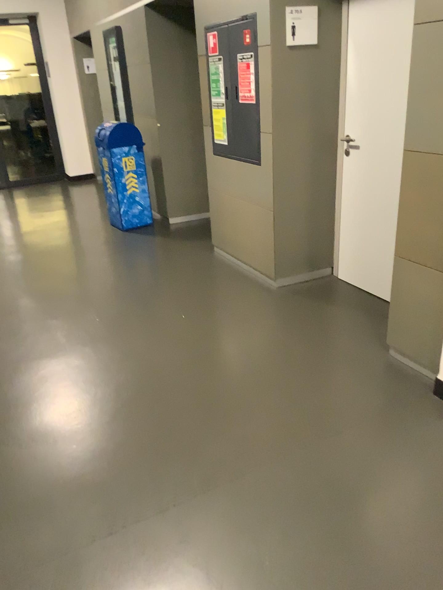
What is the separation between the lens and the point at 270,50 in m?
2.96

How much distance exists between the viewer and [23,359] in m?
2.87

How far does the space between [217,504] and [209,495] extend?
0.05 m

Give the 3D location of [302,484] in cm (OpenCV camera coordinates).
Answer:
(31, 74, 186)

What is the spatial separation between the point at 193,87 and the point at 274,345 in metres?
3.29

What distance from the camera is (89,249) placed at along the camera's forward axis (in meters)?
4.72

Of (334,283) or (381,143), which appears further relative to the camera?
(334,283)

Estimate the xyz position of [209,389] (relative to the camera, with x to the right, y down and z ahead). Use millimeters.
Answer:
(-53, 511, 2469)

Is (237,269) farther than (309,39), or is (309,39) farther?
(237,269)

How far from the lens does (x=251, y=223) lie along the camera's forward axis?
3641mm

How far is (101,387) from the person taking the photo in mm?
2553

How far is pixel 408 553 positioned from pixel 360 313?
1709 mm

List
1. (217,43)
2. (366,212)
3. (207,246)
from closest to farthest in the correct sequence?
(366,212)
(217,43)
(207,246)

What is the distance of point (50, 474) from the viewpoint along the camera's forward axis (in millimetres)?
1998

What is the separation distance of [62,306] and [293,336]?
1.70 metres

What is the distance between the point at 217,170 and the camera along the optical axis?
3932 mm

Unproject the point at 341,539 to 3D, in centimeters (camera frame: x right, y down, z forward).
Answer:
(40, 84, 163)

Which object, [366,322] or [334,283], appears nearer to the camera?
[366,322]

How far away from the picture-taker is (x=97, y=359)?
2.81 meters

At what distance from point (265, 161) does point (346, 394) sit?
1.66 meters

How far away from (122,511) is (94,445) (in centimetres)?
42

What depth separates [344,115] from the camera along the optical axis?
3.24 m

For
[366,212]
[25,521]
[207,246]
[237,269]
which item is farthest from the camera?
[207,246]
